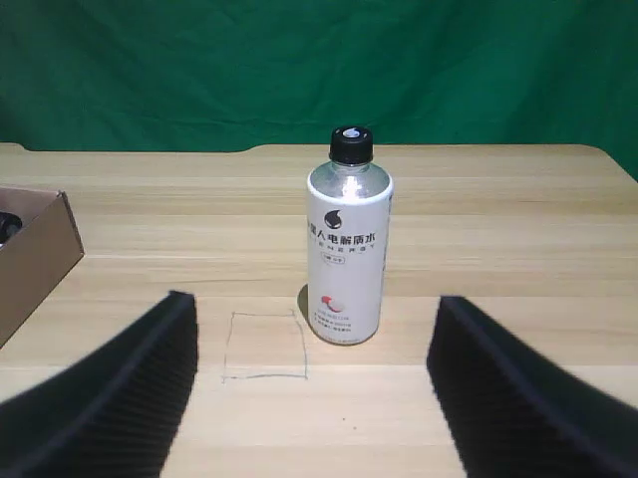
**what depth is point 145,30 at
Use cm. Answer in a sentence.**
Measured from the camera, point 145,30 is 92.4 centimetres away.

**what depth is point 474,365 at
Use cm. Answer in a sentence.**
Measured from the camera, point 474,365 is 9.7 centimetres away.

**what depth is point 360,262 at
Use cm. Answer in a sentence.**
Measured from the camera, point 360,262 is 37.5 centimetres away.

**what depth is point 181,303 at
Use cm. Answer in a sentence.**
Measured from the camera, point 181,303 is 10.9 centimetres away.

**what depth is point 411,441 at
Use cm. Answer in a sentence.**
Measured from the camera, point 411,441 is 36.0 centimetres away.

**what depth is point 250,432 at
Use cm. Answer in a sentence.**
Measured from the camera, point 250,432 is 36.6 centimetres away.

